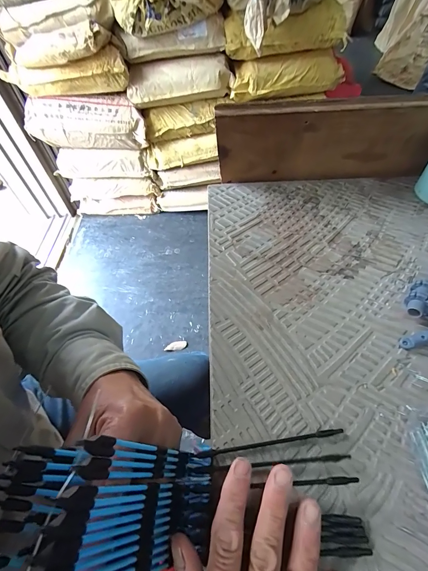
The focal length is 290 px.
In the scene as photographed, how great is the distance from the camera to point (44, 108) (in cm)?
111.0

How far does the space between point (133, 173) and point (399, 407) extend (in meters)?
1.38

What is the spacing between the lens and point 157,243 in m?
1.42

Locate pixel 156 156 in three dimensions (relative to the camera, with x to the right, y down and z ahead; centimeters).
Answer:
(-25.5, -58.0, 129.3)

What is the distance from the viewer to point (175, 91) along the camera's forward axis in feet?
3.54

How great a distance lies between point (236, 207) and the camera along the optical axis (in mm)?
380

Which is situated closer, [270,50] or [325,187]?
[325,187]

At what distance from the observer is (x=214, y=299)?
0.973ft

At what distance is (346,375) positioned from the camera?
0.794ft

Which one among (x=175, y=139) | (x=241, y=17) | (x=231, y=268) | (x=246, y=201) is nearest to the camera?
(x=231, y=268)

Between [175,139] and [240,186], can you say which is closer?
[240,186]

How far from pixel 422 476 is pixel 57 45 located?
135.8cm

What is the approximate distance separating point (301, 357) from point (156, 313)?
3.213 feet

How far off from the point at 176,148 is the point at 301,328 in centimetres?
121.4

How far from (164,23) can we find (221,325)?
3.703 feet

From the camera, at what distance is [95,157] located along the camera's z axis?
1297 mm

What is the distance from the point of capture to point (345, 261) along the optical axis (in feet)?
1.03

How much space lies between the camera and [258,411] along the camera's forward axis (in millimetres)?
230

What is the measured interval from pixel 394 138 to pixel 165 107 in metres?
1.05

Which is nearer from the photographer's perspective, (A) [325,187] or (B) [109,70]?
(A) [325,187]

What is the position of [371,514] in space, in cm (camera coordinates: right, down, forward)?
(10.5, 15.2, 18.8)

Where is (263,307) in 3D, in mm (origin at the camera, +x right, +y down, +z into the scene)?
(51, 21, 287)

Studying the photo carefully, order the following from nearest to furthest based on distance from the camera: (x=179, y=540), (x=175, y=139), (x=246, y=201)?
(x=179, y=540) < (x=246, y=201) < (x=175, y=139)
